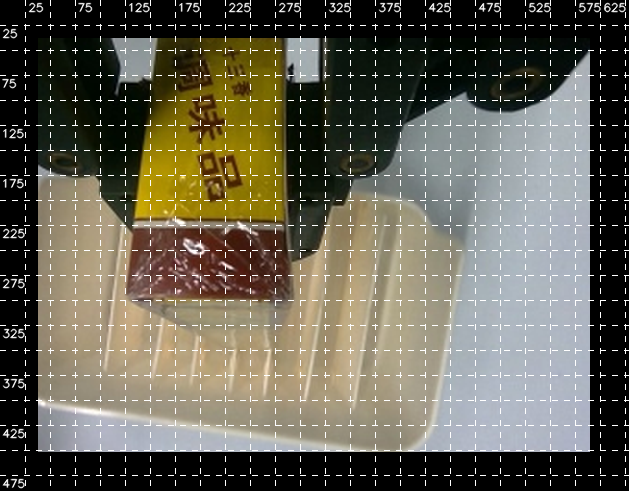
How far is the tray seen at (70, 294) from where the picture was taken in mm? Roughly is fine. It's 249 millimetres away.
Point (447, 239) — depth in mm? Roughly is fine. It's 239 millimetres away.
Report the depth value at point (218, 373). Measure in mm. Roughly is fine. I'd say 269 millimetres.
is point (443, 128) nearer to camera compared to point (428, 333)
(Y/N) N
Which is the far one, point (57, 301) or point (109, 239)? I'd go with point (109, 239).
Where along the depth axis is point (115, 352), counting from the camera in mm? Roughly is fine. Looks like 262 millimetres.
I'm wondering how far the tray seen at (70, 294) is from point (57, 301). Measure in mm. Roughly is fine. Around 15 millimetres.
